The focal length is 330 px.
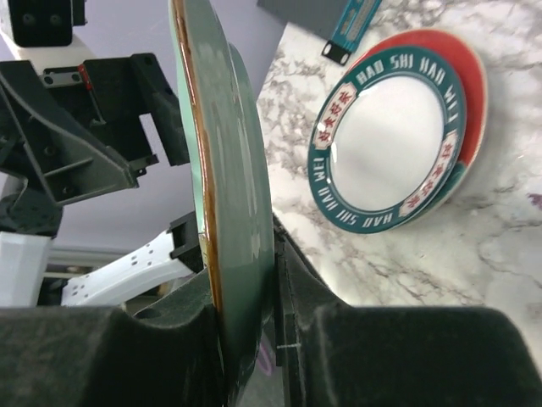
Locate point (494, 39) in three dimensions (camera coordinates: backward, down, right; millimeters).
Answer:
(-295, -150, 198)

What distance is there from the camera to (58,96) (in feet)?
0.82

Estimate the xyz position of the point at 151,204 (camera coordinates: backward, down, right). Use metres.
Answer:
(-0.772, -0.003, -0.286)

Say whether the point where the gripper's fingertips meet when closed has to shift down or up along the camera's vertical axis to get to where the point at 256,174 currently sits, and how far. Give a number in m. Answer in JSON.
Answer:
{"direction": "up", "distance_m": 0.029}

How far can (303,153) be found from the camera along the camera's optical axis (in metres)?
0.51

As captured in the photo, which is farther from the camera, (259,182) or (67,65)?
(67,65)

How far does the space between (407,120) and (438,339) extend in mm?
345

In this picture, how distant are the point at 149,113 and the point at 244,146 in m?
0.24

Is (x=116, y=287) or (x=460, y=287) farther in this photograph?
(x=116, y=287)

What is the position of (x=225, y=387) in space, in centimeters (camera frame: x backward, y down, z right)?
(-8.2, 4.5, -1.2)

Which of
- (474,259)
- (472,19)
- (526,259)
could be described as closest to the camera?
(526,259)

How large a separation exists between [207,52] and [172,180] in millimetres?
715

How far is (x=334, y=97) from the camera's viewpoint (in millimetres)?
415

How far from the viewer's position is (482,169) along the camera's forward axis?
0.29 meters

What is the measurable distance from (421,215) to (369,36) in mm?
262

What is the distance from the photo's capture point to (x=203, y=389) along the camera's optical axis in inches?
2.60

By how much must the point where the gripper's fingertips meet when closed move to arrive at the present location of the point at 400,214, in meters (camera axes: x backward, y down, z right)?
(-0.166, -0.012, 0.126)

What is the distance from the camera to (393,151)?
349mm

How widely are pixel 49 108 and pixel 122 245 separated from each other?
64.6cm

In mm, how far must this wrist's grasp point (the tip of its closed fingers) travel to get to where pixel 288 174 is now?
398

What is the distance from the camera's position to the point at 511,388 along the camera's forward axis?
1.13 inches

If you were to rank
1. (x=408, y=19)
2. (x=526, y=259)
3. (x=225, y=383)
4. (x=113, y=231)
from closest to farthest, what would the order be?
(x=225, y=383) < (x=526, y=259) < (x=408, y=19) < (x=113, y=231)

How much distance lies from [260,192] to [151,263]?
1.384 feet

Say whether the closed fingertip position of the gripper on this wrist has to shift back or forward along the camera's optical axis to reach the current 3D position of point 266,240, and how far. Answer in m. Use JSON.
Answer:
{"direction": "back", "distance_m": 0.046}

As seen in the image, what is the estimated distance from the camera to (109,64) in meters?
0.27

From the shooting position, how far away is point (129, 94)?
283 millimetres
